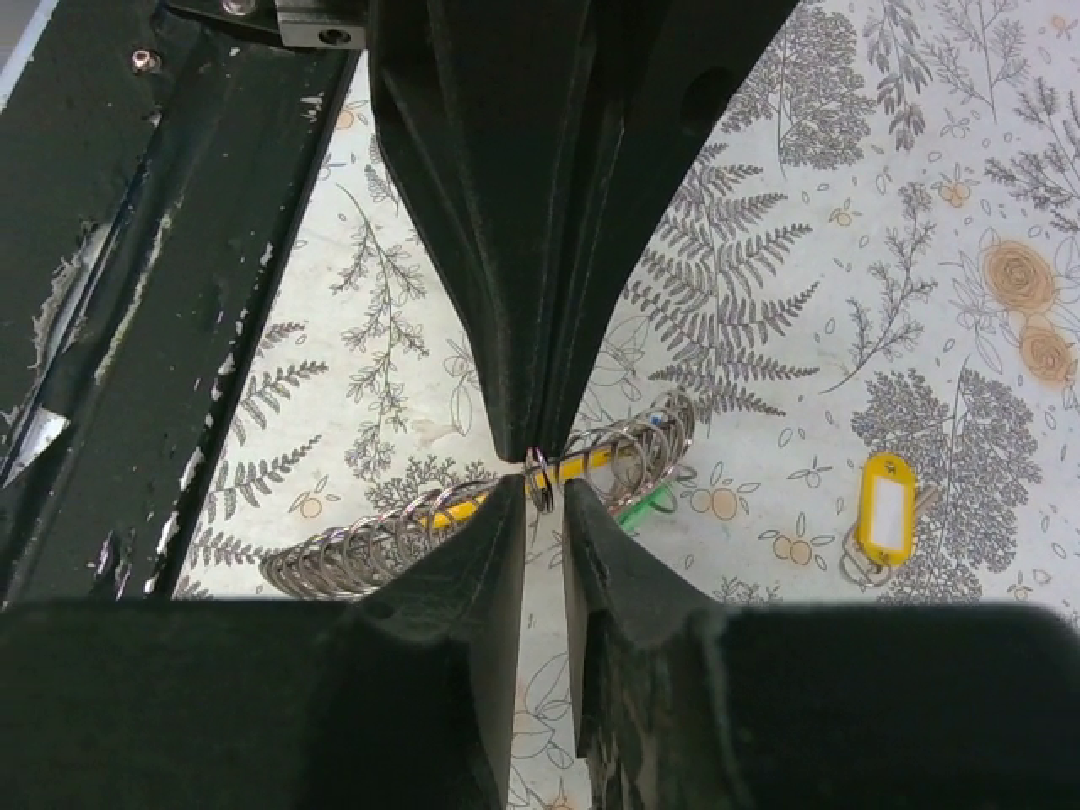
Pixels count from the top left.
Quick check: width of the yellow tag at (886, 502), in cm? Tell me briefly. The span of the yellow tag at (886, 502) from edge to edge is 2 cm.
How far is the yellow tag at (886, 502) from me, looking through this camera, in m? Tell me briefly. Relative to the camera, the yellow tag at (886, 502) sits at a depth of 0.27 m.
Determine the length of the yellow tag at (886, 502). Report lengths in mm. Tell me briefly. Along its longest axis, the yellow tag at (886, 502) measures 48 mm.
